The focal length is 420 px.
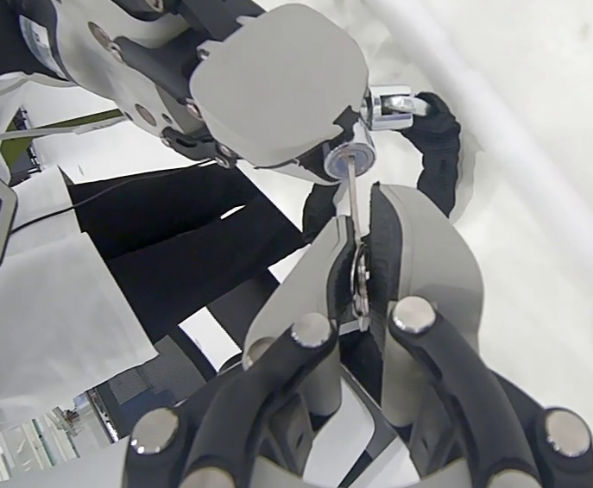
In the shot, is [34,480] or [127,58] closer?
[127,58]

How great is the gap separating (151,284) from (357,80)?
25.74 inches

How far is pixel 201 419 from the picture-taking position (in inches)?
3.14

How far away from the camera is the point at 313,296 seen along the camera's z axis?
0.10 meters

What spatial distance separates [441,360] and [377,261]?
44 mm

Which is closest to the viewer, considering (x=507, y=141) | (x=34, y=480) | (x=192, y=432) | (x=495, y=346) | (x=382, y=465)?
(x=192, y=432)

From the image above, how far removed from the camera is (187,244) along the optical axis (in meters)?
0.77

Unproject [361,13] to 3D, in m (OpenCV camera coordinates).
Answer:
(0.036, -0.138, 0.233)

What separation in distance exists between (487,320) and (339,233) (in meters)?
0.20

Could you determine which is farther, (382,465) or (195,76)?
(382,465)

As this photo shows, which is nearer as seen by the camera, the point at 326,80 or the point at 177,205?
the point at 326,80

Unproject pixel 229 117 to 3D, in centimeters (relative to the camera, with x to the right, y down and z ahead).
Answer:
(-2.1, -3.8, 12.8)

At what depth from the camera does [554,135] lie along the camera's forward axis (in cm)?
14.3

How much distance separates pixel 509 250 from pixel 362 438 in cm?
36.4

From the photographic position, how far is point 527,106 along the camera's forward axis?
0.15 m

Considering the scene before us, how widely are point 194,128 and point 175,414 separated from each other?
127 millimetres

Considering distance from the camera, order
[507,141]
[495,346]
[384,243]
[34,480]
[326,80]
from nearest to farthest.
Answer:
1. [384,243]
2. [326,80]
3. [507,141]
4. [495,346]
5. [34,480]

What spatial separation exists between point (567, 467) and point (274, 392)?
5.0 cm

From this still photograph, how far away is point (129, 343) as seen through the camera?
711 mm

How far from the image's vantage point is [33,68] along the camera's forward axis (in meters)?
0.20

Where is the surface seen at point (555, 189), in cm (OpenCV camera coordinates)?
(10.3, -2.2, 14.9)

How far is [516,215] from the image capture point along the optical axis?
8.42 inches

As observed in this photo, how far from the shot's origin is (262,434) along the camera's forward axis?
72 mm
